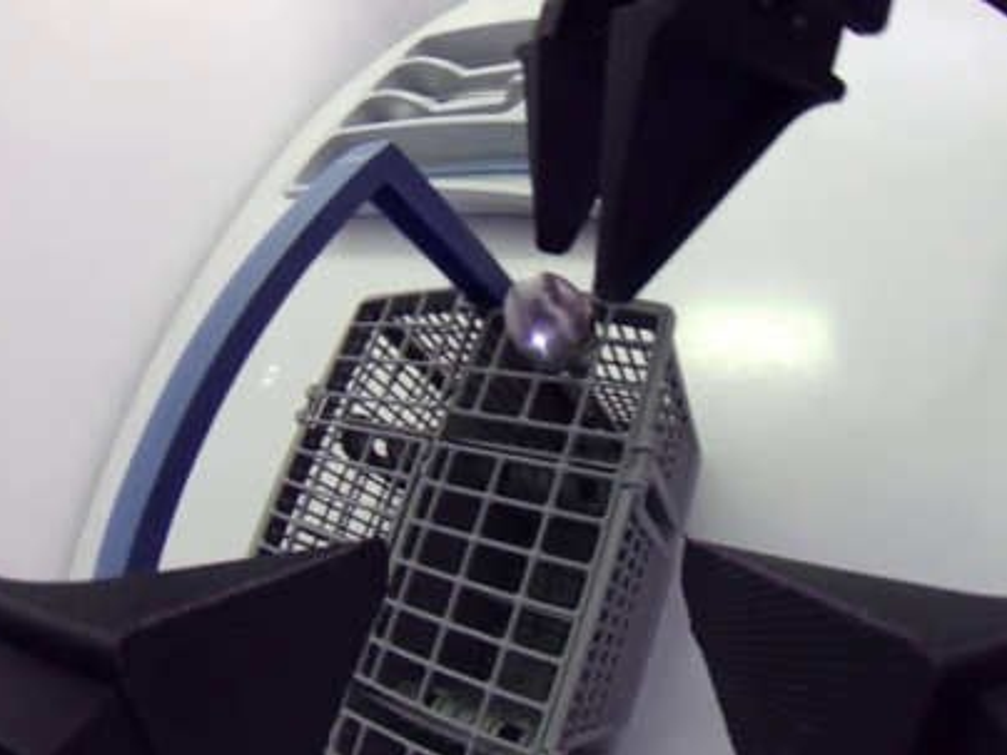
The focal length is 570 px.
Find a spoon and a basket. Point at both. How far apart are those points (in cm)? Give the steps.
Spoon: pixel (547, 317), depth ≈ 18.4 cm
Basket: pixel (494, 574), depth ≈ 18.0 cm
Gap in the image plane ≈ 8.6 cm
Depth gap = 18.4 - 18.0 = 0.4 cm
Distance = sqrt(gap in the image plane^2 + depth gap^2) = sqrt(8.6^2 + 0.4^2) = 8.6 cm
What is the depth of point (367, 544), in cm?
9.9
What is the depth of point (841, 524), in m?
0.244
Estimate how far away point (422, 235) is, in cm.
17.9
